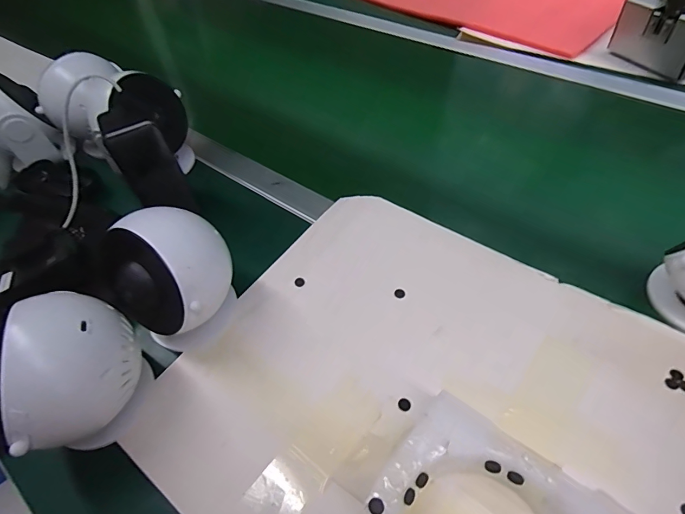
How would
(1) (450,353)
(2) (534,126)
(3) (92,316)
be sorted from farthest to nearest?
(2) (534,126), (1) (450,353), (3) (92,316)

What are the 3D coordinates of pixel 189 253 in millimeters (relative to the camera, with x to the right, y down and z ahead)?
(-123, -3, 329)

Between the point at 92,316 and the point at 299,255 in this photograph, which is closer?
the point at 92,316

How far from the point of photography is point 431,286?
1.330 ft

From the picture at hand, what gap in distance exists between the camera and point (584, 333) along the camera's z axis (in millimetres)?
357

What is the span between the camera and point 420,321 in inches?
15.15

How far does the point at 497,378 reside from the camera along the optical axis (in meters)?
0.346

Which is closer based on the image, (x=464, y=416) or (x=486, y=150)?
(x=464, y=416)

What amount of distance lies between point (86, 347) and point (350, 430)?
0.201 metres

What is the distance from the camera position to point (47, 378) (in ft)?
0.863

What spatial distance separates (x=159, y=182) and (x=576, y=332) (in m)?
0.452

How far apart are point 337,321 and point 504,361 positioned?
152 mm

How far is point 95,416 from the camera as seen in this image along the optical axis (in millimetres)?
292

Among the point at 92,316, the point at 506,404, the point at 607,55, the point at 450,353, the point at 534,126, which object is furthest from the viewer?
the point at 534,126

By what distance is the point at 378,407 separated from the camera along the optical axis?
1.109 ft

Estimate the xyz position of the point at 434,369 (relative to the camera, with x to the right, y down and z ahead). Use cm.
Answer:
(8.0, 9.7, 35.6)

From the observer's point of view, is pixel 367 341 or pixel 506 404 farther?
pixel 367 341

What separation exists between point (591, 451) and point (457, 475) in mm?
99

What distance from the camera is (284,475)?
311 millimetres

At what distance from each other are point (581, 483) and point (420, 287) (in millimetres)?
198

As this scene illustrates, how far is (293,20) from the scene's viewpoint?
5.717ft

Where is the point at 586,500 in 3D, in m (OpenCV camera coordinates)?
(0.152, 0.151, 0.256)

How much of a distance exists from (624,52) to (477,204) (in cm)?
65.8
